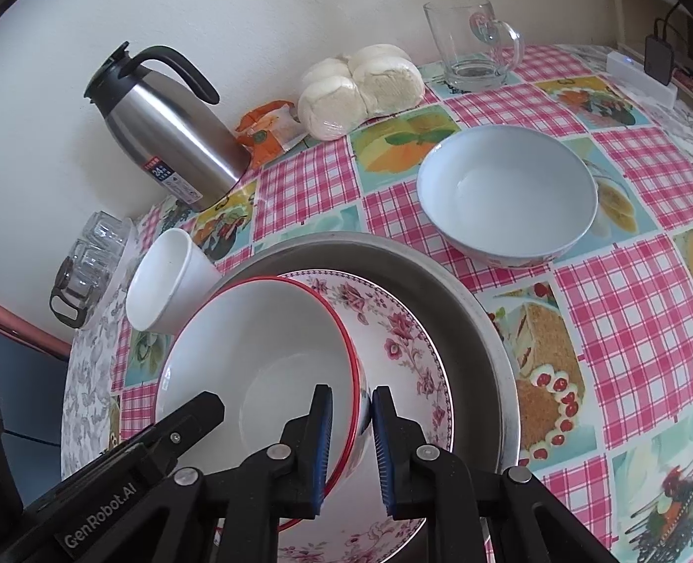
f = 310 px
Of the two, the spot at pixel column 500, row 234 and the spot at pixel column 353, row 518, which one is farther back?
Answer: spot at pixel column 500, row 234
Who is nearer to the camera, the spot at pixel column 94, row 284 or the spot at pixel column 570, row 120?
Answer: spot at pixel column 570, row 120
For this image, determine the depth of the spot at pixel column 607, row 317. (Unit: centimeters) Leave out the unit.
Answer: 14.3
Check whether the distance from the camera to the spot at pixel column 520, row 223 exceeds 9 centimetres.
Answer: Yes
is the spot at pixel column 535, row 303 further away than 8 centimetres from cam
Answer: Yes
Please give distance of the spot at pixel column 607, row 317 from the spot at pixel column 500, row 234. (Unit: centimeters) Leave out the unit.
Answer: 9.3
